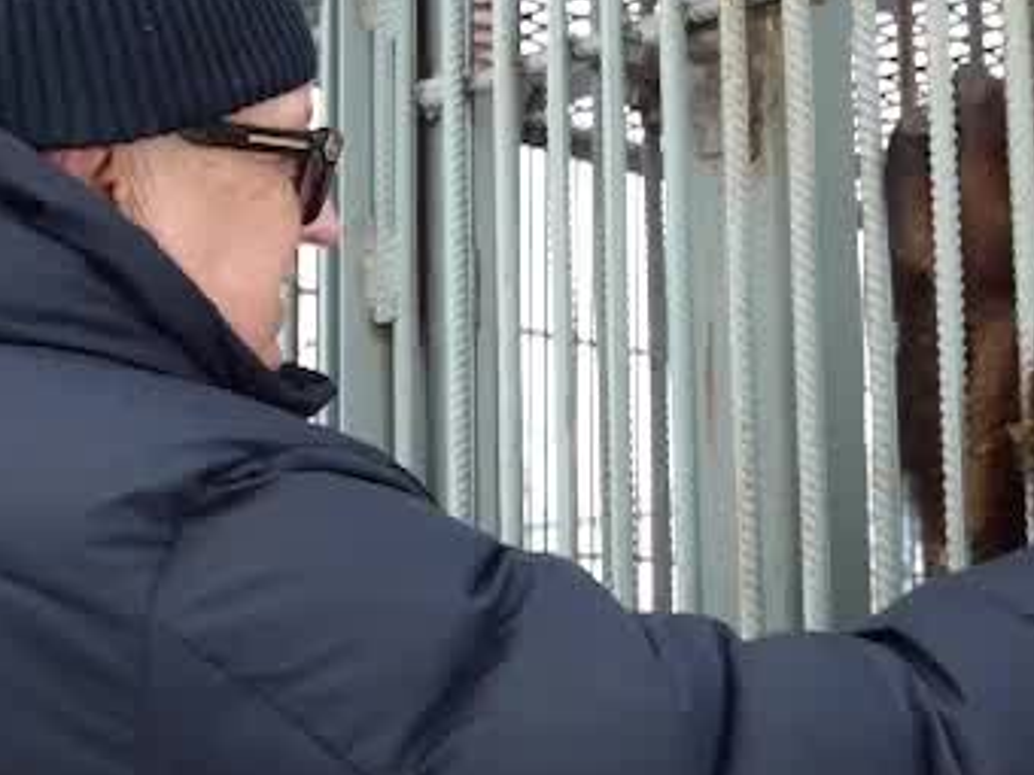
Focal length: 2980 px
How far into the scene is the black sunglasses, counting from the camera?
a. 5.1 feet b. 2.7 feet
a.
